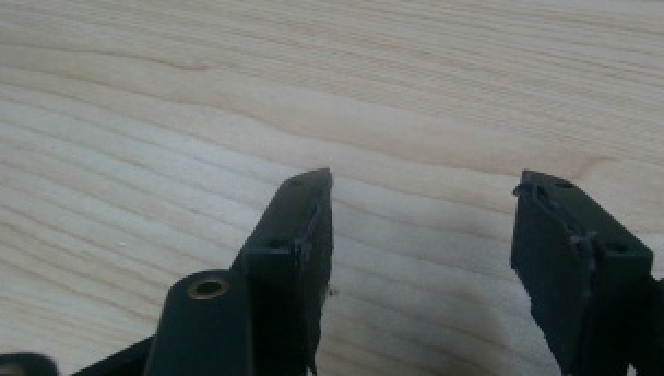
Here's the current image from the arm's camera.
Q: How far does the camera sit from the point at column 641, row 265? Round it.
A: About 7 cm.
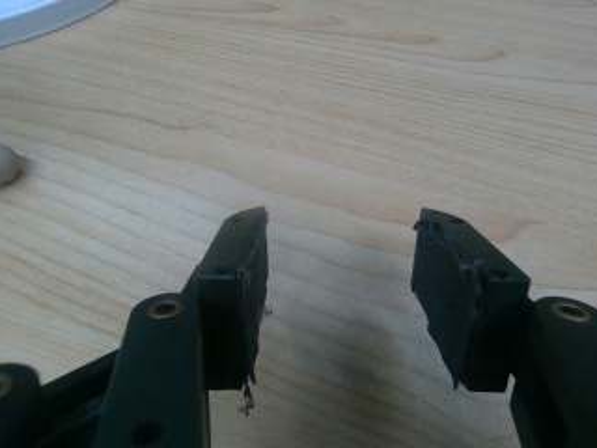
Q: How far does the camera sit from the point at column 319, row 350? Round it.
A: About 12 cm.
